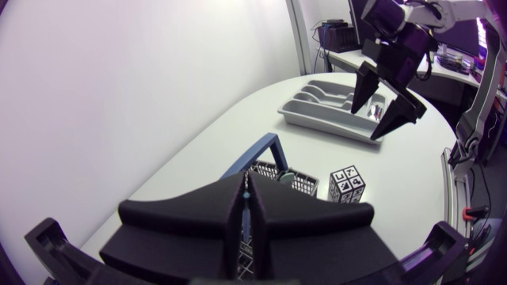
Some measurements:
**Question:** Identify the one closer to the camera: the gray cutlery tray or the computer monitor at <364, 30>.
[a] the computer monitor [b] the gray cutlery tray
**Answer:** b

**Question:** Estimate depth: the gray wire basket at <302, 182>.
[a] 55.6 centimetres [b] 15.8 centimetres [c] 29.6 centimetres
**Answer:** c

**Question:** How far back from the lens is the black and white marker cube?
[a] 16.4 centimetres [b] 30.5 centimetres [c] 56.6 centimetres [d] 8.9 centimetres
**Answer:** b

